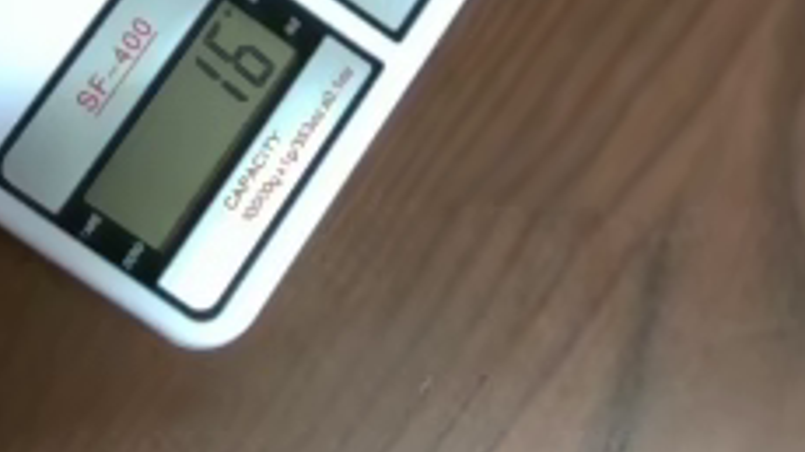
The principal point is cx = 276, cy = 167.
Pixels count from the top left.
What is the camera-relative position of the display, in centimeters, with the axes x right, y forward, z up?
-1.1, 24.0, 1.8
